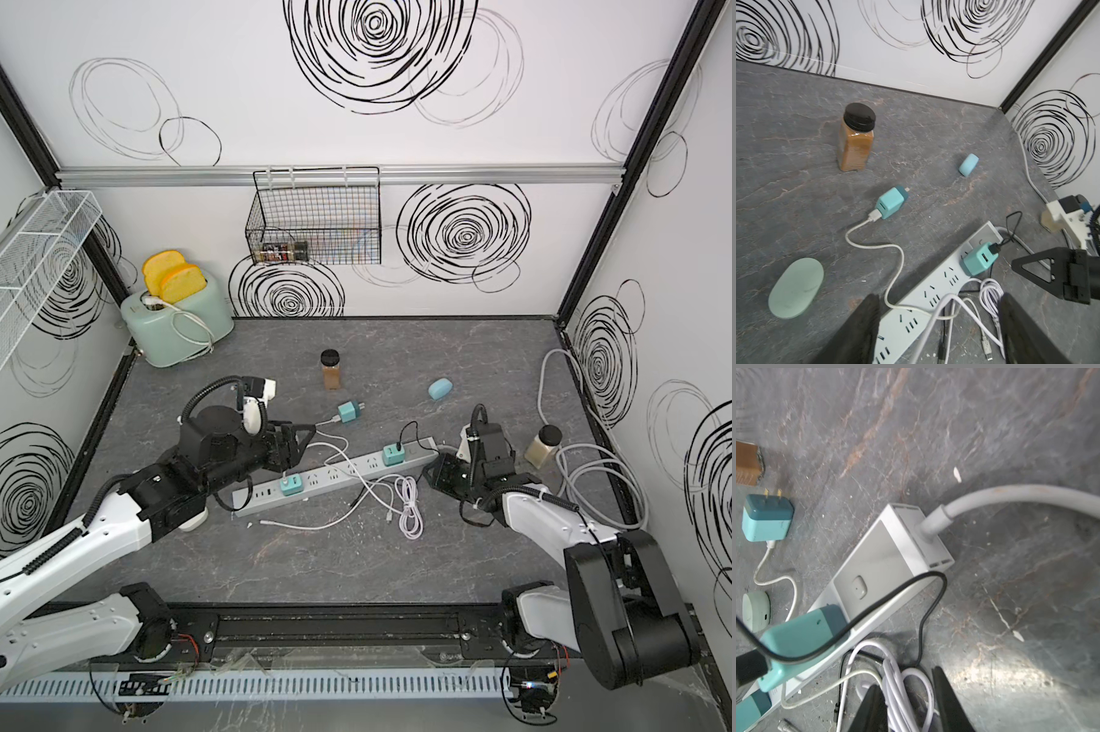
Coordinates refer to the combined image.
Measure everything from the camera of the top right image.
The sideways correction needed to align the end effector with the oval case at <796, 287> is 6.1 inches to the left.
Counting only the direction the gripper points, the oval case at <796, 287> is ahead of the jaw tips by 3.5 inches.
